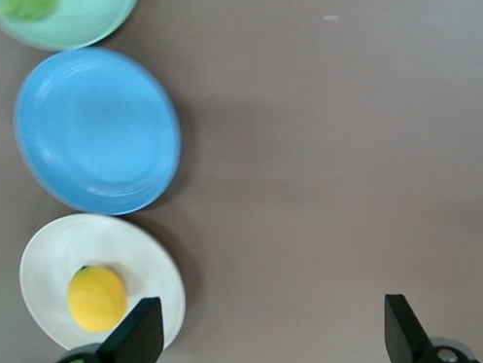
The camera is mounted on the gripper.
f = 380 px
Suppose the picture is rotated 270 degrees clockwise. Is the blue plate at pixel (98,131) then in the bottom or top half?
Bottom
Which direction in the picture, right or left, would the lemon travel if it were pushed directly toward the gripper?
Right
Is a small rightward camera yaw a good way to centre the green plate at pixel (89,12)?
No
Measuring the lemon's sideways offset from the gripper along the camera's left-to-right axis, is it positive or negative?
Negative
